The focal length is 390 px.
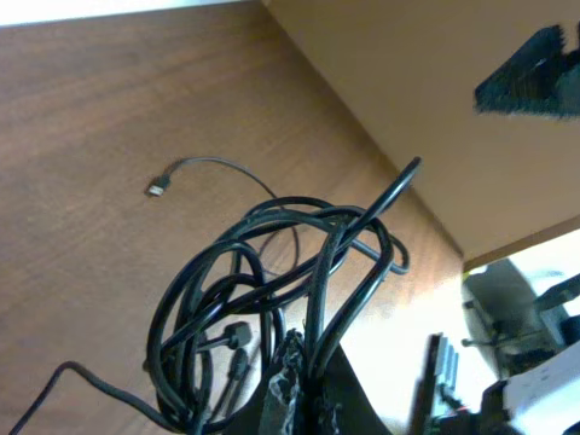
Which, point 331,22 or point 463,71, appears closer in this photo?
point 463,71

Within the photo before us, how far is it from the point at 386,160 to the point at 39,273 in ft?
2.493

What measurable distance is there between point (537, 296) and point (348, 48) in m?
2.277

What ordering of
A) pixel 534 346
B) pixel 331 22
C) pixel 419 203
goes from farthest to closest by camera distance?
pixel 534 346 → pixel 419 203 → pixel 331 22

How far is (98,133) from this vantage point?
0.470 meters

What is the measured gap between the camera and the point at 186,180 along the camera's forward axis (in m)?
0.519

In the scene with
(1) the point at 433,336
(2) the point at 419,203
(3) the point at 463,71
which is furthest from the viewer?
(2) the point at 419,203

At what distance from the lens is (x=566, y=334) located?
6.934ft

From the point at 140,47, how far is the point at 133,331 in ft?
1.346

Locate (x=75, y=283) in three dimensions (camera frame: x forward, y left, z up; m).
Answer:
(0.377, 0.198, -0.061)

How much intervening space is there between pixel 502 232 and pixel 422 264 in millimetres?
270

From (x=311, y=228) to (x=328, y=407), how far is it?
572 millimetres

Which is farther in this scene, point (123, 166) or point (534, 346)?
point (534, 346)

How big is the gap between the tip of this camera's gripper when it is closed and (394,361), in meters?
0.577

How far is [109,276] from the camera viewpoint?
40.0cm

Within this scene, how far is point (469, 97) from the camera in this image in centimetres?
81.5

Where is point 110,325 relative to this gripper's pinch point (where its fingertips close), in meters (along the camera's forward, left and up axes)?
(0.284, 0.173, -0.067)

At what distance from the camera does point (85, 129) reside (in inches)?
18.14

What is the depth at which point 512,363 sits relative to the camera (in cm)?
248.3

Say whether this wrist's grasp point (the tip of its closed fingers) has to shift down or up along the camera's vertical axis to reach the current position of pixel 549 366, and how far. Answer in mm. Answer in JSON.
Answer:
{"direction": "down", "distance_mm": 141}

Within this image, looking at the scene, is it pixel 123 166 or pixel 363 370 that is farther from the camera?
pixel 363 370

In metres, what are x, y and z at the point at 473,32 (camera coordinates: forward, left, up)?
(0.752, -0.365, 0.370)

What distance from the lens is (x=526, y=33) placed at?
0.717 metres

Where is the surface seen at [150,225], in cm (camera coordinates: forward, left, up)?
(45.6, 15.7, -0.9)

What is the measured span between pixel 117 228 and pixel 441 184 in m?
0.755

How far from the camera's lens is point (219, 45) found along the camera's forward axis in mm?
716

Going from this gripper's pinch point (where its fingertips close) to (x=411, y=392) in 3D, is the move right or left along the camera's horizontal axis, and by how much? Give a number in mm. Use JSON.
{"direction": "right", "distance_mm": 186}
